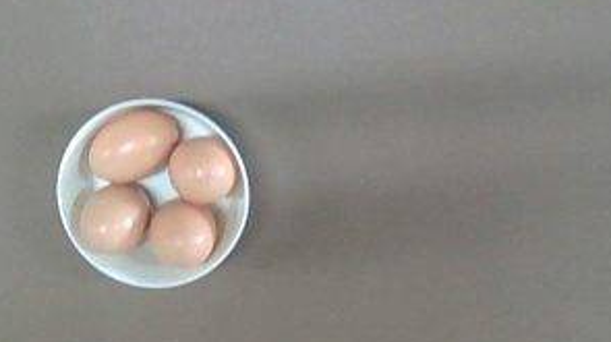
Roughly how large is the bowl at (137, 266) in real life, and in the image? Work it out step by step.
Real size ~ 12.1 cm
Edge pixels: (56, 192), (249, 192)
Size in the image = 249 - 56 = 193 px
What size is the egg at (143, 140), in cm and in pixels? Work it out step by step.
Real size ~ 5.9 cm
Edge pixels: (90, 167), (175, 124)
Size in the image = sqrt((175 - 90)**2 + (167 - 124)**2) = 95 px
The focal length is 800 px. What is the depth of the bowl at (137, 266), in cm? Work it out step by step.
Distance = focal length * real size / size in the image = 800 * 12.1 / 193 = 50.2 cm
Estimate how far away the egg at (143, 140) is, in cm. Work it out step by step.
Distance = focal length * real size / size in the image = 800 * 5.9 / 95 = 49.7 cm
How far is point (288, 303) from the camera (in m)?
0.551
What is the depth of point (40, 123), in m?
0.536
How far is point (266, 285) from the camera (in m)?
0.550
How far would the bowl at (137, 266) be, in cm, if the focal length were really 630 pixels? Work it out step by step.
Distance = focal length * real size / size in the image = 630 * 12.1 / 193 = 39.5 cm
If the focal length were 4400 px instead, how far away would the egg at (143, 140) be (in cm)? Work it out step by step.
Distance = focal length * real size / size in the image = 4400 * 5.9 / 95 = 273.3 cm
